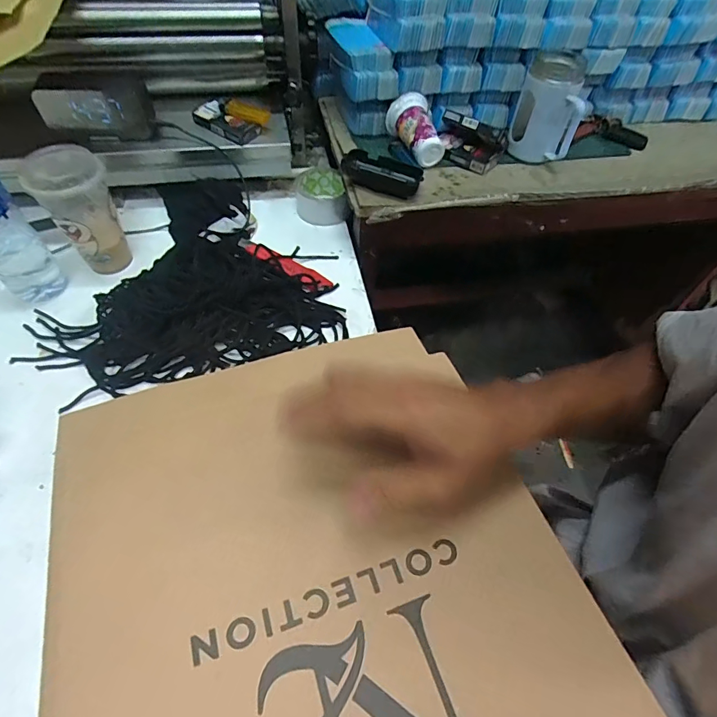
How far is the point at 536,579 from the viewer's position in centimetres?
30.2

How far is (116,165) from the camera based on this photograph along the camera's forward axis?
64.8 centimetres

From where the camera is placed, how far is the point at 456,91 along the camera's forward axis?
0.659 metres

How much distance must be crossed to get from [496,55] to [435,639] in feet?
2.409

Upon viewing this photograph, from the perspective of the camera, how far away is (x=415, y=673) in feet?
0.866

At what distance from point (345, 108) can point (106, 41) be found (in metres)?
0.352

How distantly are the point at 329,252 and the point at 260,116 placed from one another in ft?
0.770

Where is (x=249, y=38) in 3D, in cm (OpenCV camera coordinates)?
(-15.8, -46.5, 61.8)

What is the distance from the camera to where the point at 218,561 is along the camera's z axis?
0.290 metres

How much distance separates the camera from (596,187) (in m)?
0.625

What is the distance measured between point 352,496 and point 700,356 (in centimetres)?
25.8

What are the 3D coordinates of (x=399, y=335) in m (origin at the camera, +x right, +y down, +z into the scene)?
(0.041, -0.023, 0.427)

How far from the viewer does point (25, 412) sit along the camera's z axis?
1.530 ft

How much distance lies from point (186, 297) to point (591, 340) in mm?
1129

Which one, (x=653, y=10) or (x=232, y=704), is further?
(x=653, y=10)

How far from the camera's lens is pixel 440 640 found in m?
0.275

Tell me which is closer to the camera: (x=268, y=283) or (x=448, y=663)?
(x=448, y=663)

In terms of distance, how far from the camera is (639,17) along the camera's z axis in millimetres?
632

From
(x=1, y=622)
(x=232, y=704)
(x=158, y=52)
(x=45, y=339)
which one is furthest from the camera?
(x=158, y=52)

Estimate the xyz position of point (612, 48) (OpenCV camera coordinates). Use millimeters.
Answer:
(388, -475, 650)

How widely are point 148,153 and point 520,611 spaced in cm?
73.5

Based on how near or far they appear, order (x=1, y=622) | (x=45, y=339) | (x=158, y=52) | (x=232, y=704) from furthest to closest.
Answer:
(x=158, y=52)
(x=45, y=339)
(x=1, y=622)
(x=232, y=704)

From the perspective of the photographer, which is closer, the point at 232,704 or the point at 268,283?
the point at 232,704
